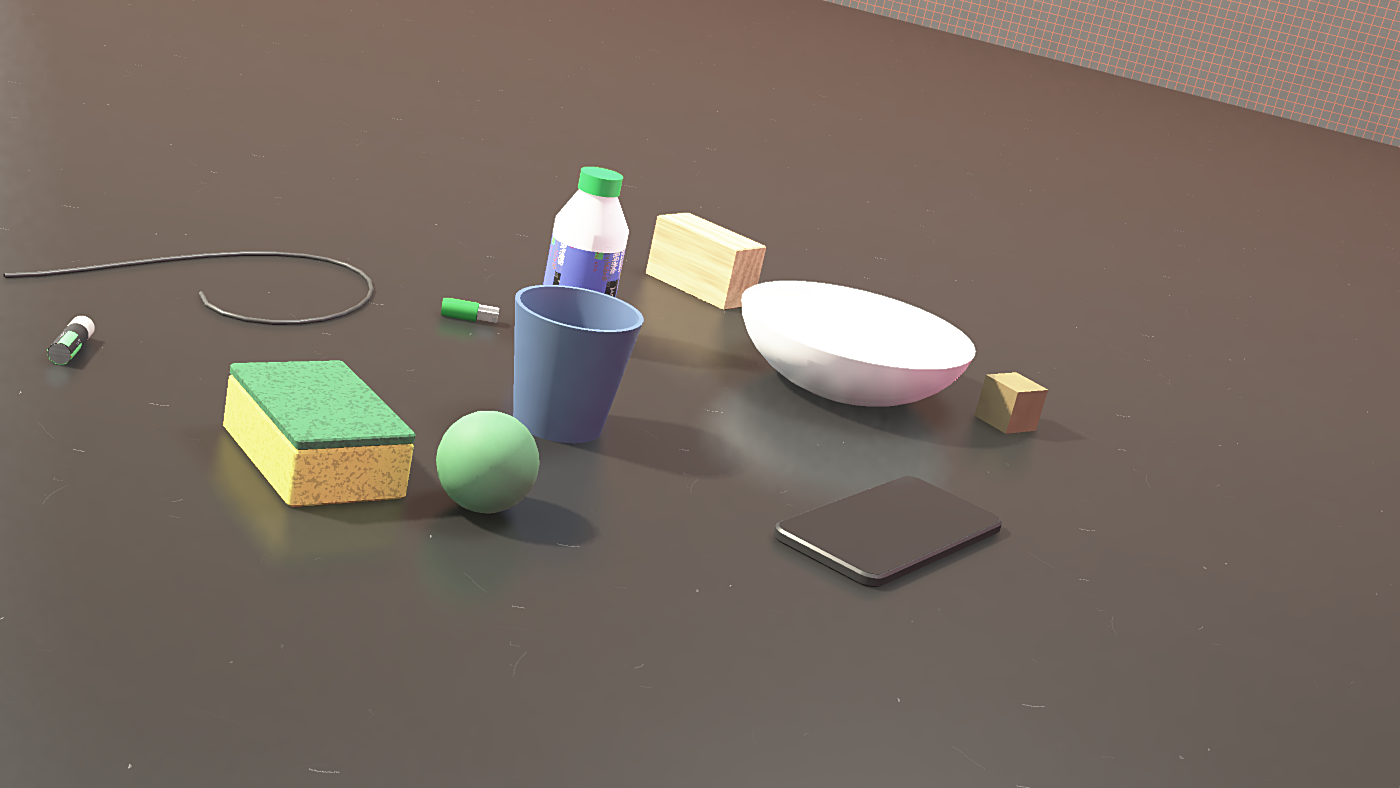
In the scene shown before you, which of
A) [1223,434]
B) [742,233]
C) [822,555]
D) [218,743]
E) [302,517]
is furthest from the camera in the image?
[742,233]

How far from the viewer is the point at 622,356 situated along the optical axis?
1.062 m

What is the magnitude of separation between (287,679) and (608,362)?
351mm

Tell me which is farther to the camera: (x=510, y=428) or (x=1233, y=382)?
(x=1233, y=382)

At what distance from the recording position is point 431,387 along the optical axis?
43.86 inches

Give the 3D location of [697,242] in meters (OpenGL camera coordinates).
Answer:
(-0.002, 0.124, -1.405)

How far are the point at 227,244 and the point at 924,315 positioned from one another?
21.01 inches

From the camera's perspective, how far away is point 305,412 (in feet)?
3.070

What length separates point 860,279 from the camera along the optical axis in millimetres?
1573

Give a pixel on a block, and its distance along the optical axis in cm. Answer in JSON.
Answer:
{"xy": [704, 259], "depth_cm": 140.3}

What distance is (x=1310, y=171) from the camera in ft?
8.912

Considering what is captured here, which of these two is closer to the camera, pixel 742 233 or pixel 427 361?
pixel 427 361

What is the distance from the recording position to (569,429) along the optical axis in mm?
1070

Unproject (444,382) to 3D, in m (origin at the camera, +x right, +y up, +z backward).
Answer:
(-0.168, 0.008, -1.127)

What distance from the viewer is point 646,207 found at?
165.4cm

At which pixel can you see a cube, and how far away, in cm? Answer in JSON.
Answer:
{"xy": [1011, 402], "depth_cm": 125.6}

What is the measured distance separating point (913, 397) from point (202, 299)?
499 millimetres

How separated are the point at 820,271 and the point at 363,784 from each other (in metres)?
0.943

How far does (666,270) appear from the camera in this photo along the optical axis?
143.1 cm
